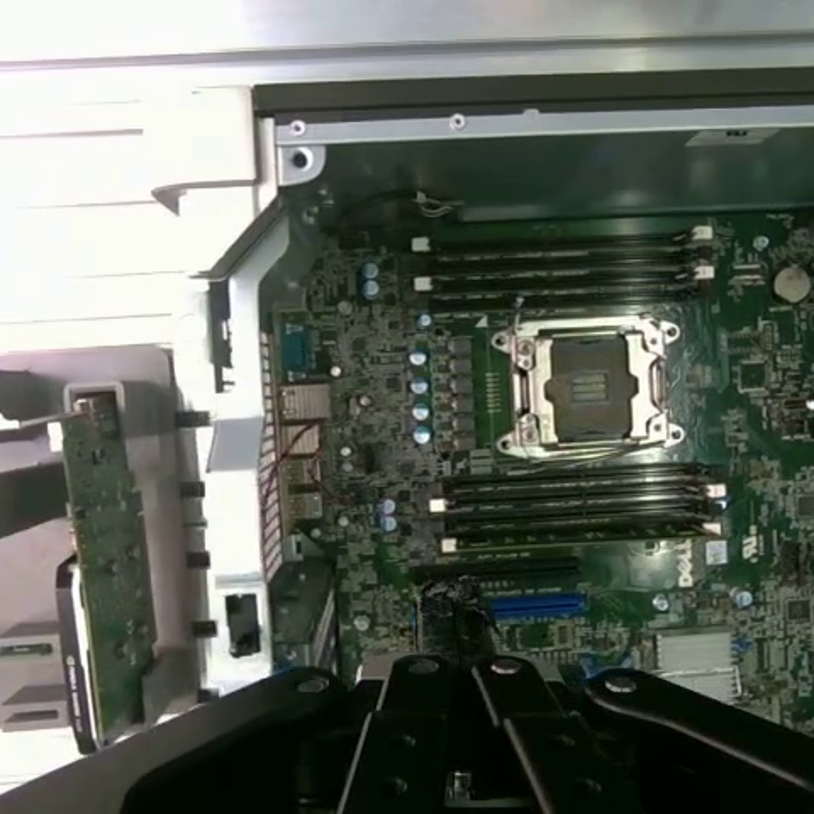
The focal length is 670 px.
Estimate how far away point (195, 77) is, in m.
0.370
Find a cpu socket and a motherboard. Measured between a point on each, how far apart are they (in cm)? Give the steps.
Cpu socket: pixel (589, 377), depth ≈ 36.2 cm
Motherboard: pixel (579, 416), depth ≈ 36.2 cm
Gap in the image plane ≈ 2.2 cm
Depth gap = 36.2 - 36.2 = 0.0 cm
Straight-line distance = sqrt(gap in the image plane^2 + depth gap^2) = sqrt(2.2^2 + 0.0^2) = 2.2 cm
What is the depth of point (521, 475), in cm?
35.9
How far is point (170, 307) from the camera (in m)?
0.375
